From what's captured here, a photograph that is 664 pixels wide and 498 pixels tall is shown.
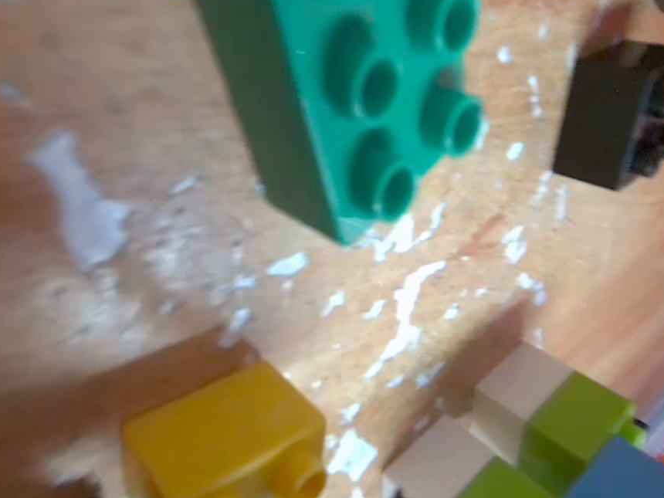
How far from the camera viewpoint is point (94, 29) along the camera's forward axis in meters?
0.059

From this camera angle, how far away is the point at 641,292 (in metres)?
0.330

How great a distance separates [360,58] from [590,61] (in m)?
0.118

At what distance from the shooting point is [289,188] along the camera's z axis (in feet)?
0.270

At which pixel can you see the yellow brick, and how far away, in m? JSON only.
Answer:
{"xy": [231, 490], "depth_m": 0.081}

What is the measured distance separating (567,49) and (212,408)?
130 millimetres

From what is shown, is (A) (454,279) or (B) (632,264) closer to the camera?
(A) (454,279)

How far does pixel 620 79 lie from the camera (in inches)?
6.10

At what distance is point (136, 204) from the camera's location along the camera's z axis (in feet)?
0.238

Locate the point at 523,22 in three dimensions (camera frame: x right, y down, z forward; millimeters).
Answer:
(43, -50, 131)

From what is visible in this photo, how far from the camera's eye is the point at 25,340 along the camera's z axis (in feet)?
0.221

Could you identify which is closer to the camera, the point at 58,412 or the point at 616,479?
the point at 58,412

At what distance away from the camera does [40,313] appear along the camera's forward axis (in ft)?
0.222

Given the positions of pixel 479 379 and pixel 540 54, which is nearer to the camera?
pixel 540 54

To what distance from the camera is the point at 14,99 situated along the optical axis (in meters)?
0.055

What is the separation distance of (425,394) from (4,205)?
143mm

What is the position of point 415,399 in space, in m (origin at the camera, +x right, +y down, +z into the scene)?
(0.024, 0.043, 0.170)

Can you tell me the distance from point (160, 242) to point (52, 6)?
3.5 cm
